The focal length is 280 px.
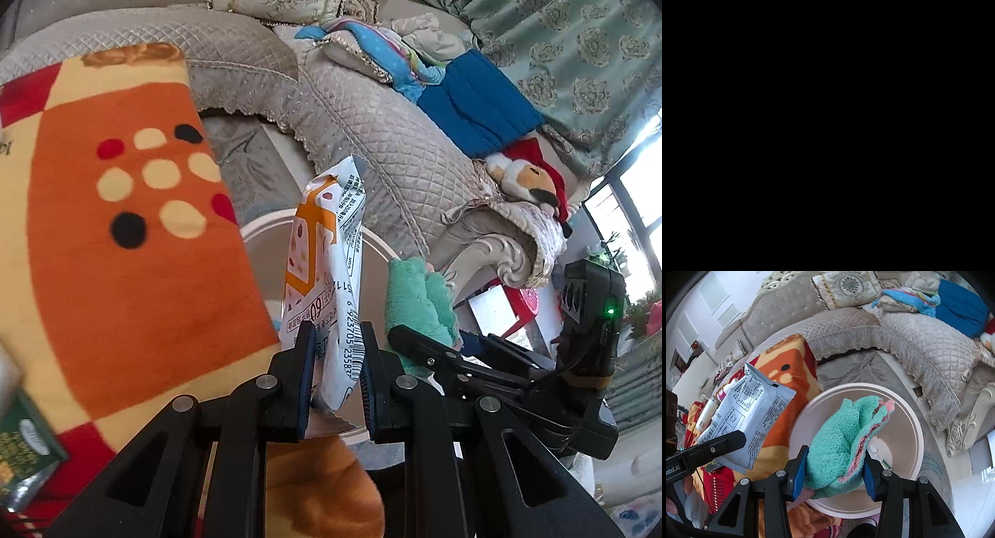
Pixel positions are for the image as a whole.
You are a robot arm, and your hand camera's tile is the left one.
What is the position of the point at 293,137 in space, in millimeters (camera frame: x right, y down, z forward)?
(-160, -545, 1040)

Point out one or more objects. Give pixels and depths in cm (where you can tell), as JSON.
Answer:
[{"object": "green carton", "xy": [13, 446]}, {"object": "round pale pink trash bin", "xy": [263, 228], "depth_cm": 29.3}]

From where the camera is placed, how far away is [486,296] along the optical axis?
855 millimetres

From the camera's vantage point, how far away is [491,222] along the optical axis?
54.0 centimetres

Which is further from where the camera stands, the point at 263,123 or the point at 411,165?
the point at 263,123

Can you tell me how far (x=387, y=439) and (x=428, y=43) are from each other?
4.176 ft

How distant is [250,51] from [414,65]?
598 millimetres

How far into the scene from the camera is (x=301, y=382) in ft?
0.26

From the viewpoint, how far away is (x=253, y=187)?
33.93 inches

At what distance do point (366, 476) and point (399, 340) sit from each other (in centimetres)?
10.1

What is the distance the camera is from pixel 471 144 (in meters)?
0.80

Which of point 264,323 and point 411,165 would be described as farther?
point 411,165

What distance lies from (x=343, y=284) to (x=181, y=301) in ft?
0.35

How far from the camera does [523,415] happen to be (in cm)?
9.3

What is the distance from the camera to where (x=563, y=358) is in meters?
0.12

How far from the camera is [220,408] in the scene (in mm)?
68

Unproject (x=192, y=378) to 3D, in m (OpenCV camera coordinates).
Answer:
(-0.078, 0.062, 0.133)

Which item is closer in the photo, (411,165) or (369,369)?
(369,369)
